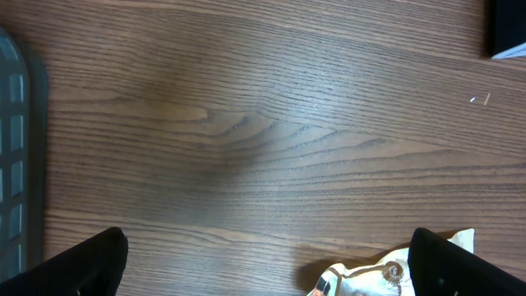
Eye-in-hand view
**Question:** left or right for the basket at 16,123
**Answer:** Left

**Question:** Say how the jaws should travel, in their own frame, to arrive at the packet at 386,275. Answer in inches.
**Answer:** 5.7 in to the right, then 7.8 in down, then 5.6 in forward

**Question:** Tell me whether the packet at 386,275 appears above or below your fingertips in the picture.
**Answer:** Below

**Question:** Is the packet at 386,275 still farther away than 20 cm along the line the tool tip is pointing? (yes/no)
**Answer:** No

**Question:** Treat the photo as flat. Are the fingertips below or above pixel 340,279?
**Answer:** Above

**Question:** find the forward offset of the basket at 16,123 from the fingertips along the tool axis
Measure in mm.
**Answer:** 118 mm

